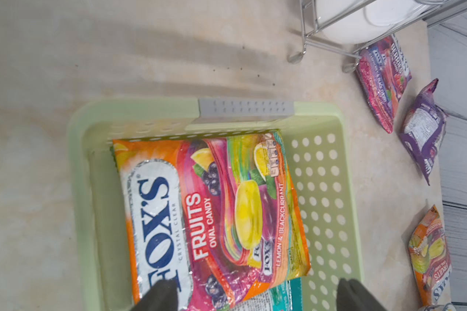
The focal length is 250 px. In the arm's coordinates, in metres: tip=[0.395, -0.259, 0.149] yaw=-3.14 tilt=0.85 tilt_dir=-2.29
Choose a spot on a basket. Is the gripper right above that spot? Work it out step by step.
Basket: pixel (152, 119)
Where the gripper would land: (170, 240)
Offset right in the picture ≈ -0.026 m
Offset up in the picture ≈ 0.069 m
Picture right, in the arm's axes = (cos(yaw), sin(yaw)) = (cos(-3.14), sin(-3.14)) = (-1.000, -0.002)
Picture up, in the arm's axes = (-sin(yaw), cos(yaw)) = (0.002, -1.000)
Move = offset right · picture right + offset up · picture up = -0.026 · (-1.000, -0.002) + 0.069 · (0.002, -1.000) = (0.026, -0.069) m
New position = tip + move = (0.395, -0.259) + (0.026, -0.069) = (0.421, -0.328) m
Length of the move = √(0.026² + (-0.069)²) = 0.074 m
Lined up (within 0.02 m)? 0.074 ≥ 0.02, so no
